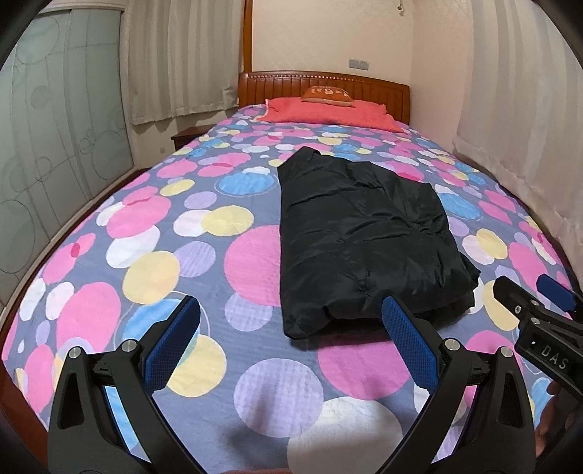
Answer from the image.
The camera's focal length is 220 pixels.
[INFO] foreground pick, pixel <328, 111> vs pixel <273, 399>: pixel <273, 399>
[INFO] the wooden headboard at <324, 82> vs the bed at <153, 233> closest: the bed
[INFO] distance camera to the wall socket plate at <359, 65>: 56.1in
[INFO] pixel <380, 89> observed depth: 58.3in
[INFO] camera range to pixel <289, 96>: 63.0in
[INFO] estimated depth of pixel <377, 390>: 7.2in
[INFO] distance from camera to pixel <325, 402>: 6.9in
